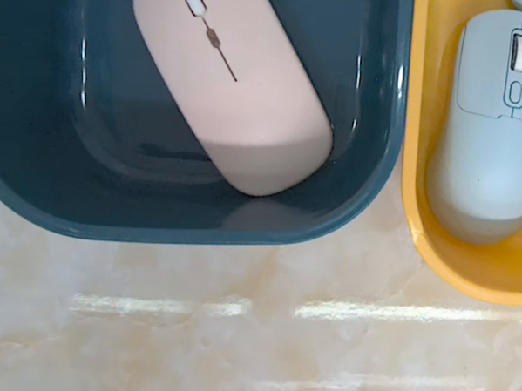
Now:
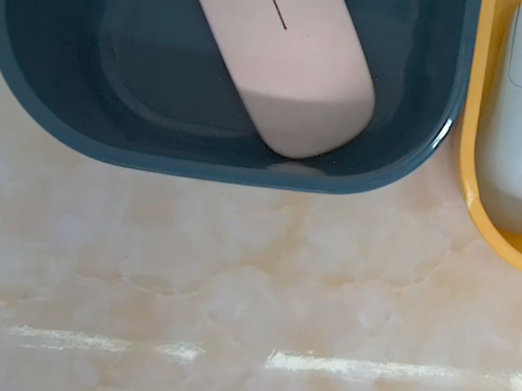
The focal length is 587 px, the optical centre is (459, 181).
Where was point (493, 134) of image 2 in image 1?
[445, 160]
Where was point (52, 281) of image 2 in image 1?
[59, 323]
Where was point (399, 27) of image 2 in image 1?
[352, 57]
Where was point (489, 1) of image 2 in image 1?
[419, 44]
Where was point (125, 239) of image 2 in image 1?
[118, 280]
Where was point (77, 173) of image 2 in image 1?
hidden
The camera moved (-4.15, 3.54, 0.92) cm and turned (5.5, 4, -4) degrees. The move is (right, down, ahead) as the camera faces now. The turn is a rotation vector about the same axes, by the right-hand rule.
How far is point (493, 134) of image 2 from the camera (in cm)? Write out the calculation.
Same point in image 1: (445, 160)
Lens distortion: small
Without the rotation = (445, 160) rotated by (-5.5, -4, 4) degrees = (403, 214)
Shift in x = 403 - 493 = -90 px
Pixels from centre = 403 - 459 = -56 px
Depth = (focal length · move right - pixels from centre · move ahead) / shift = (587 · (-4.15) - (-56) · 0.92) / (-90) = (-2436.05 - (-51.52)) / (-90) = -2384.53 / (-90) = 26.5 cm
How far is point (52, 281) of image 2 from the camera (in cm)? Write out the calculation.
Same point in image 1: (59, 323)
Lens distortion: small, but non-square pixels can throw off triangulation
Estimated depth ≈ 25.5 cm
